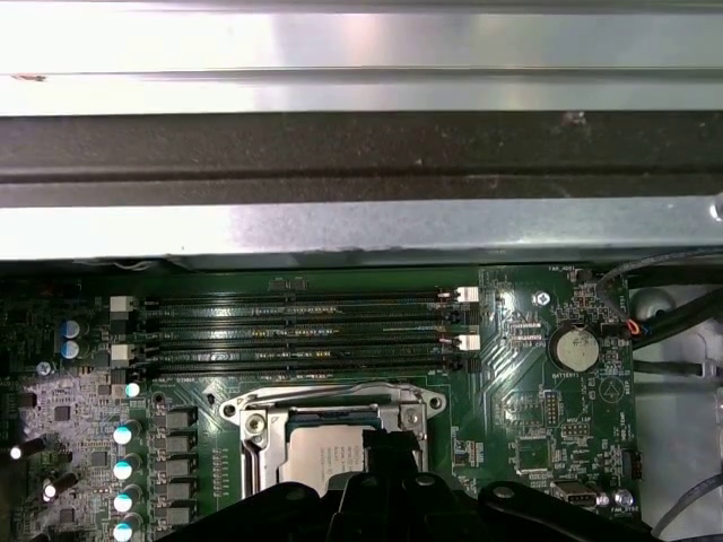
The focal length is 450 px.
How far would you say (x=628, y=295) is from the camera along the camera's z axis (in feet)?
0.700

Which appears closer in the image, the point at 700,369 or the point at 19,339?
the point at 19,339

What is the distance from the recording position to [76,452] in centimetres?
19.8

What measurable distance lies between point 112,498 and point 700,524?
0.285 metres

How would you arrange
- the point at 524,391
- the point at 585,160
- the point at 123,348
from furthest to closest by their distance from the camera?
the point at 524,391
the point at 123,348
the point at 585,160

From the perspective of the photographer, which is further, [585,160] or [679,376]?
[679,376]

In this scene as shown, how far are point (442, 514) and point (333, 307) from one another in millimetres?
117

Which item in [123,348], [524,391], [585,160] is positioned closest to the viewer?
[585,160]

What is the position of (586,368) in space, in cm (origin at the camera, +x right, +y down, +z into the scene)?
(10.6, 4.3, 20.8)

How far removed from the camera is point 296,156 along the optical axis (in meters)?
0.058

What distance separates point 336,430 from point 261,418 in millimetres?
33

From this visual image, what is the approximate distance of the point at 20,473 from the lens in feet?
0.638

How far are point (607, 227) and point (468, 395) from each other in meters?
0.160

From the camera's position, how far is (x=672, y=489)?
22.4cm

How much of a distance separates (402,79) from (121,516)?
9.86 inches

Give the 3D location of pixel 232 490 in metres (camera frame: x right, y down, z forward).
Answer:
(-0.058, 0.096, 0.200)

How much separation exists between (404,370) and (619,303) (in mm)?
108

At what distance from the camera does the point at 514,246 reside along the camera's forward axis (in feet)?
0.199

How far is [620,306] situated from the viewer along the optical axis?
21.1 centimetres

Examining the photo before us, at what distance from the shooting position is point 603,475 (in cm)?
20.8

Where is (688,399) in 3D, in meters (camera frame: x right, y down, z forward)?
(0.168, 0.063, 0.226)

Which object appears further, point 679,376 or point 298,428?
point 679,376

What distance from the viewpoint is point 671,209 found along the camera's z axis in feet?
0.201
